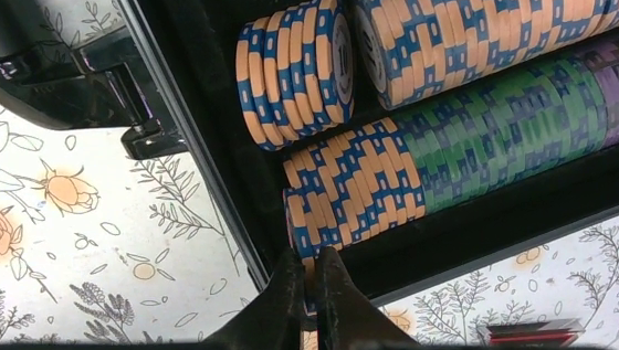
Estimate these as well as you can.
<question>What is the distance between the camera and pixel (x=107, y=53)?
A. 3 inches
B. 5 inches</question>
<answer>B</answer>
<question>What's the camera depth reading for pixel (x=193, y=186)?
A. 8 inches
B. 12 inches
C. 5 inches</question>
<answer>A</answer>
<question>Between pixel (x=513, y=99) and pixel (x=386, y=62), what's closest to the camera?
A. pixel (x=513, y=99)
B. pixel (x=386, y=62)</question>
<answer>B</answer>
